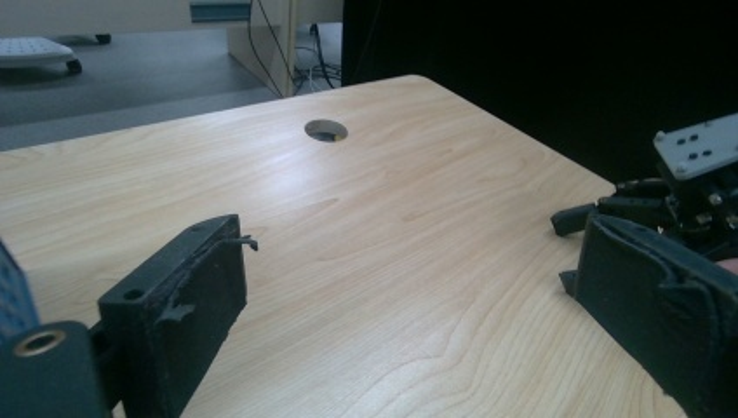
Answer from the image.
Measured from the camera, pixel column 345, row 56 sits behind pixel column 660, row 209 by 120.0 centimeters.
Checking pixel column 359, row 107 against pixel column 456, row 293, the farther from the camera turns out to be pixel column 359, row 107.
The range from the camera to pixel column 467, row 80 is 143.6 centimeters.
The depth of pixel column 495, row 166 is 44.0 centimeters.
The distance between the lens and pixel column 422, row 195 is 37.2 centimeters.
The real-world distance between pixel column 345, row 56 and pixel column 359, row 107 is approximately 111.5 centimeters.
